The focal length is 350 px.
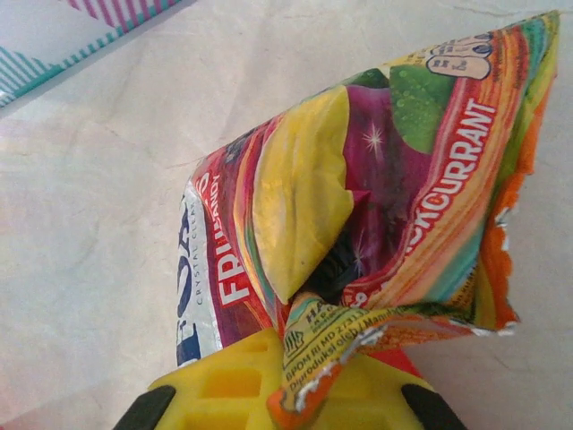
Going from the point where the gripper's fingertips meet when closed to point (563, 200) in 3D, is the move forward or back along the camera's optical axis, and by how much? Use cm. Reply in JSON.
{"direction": "forward", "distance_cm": 2.4}

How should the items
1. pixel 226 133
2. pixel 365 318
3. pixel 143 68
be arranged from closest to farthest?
pixel 365 318 < pixel 226 133 < pixel 143 68

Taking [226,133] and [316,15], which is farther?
[226,133]

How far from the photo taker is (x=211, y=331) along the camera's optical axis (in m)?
0.104

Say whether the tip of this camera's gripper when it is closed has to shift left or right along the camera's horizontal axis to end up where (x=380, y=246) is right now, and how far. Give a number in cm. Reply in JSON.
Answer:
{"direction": "right", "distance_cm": 1.8}

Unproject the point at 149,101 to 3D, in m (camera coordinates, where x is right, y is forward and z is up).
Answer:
(-0.085, 0.225, 0.073)

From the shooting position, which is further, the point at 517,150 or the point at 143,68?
the point at 143,68

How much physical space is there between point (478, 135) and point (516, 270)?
0.261ft

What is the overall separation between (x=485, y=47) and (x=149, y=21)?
8.64 inches

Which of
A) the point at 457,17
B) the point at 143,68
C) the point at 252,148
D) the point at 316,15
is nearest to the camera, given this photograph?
the point at 252,148

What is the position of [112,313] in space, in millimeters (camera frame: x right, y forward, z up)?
(-123, 254, -71)

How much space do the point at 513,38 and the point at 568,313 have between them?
0.094 metres

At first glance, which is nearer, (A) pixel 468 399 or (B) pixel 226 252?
(B) pixel 226 252

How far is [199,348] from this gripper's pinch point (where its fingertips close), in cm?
3.1

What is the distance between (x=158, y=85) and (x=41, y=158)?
157 mm

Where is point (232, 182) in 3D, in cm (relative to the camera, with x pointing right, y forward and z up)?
(-1.4, 9.9, 0.9)

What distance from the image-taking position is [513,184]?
0.218 ft

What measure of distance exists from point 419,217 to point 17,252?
1.261 ft

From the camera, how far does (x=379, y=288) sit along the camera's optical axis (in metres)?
0.066

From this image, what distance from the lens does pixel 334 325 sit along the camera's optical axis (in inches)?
2.43

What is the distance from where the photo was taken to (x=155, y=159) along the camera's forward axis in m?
0.223

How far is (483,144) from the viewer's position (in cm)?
6.8

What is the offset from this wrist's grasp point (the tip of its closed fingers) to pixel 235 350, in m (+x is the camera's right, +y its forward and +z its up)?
(-0.012, -0.015, 0.005)

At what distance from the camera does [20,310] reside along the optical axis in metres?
0.332

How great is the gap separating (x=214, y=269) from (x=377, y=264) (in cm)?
5.6

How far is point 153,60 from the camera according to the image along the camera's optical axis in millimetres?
221

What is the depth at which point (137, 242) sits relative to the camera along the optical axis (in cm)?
23.5
